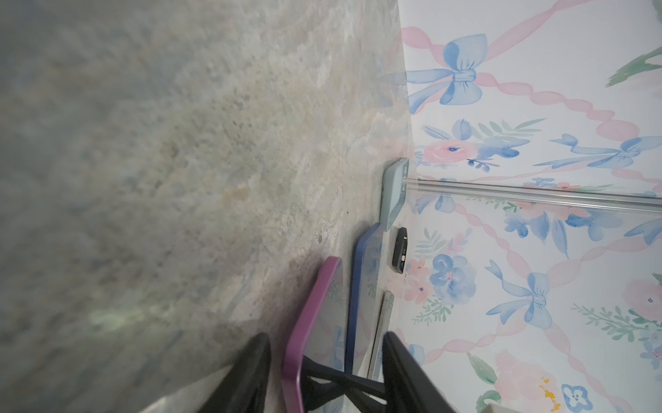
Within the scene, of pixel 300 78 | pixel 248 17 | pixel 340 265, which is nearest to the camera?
pixel 248 17

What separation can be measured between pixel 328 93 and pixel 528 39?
0.314 meters

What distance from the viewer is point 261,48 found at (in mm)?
77

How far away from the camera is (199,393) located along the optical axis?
71 millimetres

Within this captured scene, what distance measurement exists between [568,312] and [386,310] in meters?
0.636

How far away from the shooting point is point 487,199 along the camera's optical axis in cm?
75.7

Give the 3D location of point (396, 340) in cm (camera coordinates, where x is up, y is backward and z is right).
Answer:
(-4.5, -8.5, 2.7)

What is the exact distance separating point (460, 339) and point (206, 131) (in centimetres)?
88.7

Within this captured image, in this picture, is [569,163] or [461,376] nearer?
[569,163]

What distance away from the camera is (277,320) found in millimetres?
105

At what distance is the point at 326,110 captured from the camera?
122 millimetres

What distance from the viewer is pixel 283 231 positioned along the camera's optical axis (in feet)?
0.331

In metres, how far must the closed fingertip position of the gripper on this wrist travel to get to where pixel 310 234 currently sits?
0.050

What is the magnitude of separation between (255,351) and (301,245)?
0.048m

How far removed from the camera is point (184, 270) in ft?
0.203

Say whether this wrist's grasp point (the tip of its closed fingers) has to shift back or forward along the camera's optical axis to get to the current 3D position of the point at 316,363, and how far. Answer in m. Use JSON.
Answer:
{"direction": "forward", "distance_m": 0.029}

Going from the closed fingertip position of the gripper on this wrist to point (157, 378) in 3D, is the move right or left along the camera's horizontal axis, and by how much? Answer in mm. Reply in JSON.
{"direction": "left", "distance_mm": 42}

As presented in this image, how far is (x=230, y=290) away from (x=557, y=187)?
0.906 m

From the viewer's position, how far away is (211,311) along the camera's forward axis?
0.072 meters

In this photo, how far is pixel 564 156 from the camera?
1.657ft

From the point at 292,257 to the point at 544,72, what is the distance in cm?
42.2

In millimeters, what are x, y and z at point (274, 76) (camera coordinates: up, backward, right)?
(46, -83, -18)

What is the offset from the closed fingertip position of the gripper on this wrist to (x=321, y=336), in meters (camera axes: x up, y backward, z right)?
(-0.012, -0.032, -0.001)

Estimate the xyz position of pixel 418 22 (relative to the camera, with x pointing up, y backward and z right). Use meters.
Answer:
(0.212, -0.276, 0.111)

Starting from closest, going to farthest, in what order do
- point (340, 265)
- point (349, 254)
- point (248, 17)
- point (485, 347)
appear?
point (248, 17) < point (340, 265) < point (349, 254) < point (485, 347)

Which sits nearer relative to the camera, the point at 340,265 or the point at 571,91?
the point at 340,265

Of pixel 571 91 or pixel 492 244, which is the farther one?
pixel 492 244
